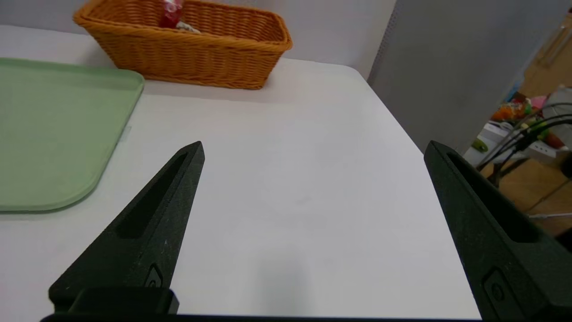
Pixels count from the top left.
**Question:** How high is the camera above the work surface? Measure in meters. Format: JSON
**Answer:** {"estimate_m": 0.217}

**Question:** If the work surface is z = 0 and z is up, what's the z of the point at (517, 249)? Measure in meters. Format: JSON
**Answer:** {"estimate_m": 0.168}

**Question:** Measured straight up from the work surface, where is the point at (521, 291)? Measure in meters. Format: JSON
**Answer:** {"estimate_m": 0.164}

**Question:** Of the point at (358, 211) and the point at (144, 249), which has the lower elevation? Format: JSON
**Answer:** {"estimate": "point at (358, 211)"}

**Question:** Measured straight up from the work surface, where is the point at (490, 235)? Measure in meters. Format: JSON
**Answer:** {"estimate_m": 0.164}

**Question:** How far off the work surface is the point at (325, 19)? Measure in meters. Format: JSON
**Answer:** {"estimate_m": 0.085}

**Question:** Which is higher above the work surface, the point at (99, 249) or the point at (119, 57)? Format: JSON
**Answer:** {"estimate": "point at (99, 249)"}

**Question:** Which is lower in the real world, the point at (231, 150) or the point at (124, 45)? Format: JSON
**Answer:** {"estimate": "point at (231, 150)"}

